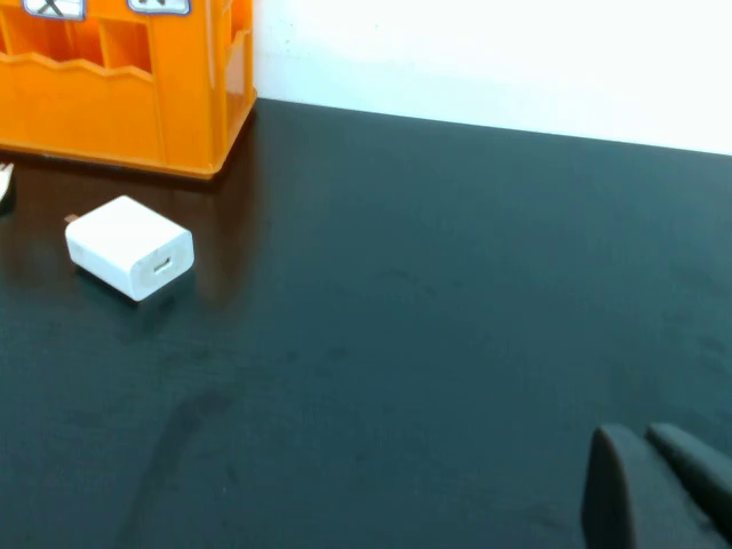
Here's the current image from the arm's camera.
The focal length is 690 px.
| the white charger seen at x=133, y=248 grip opening (inches) | 2.5 |
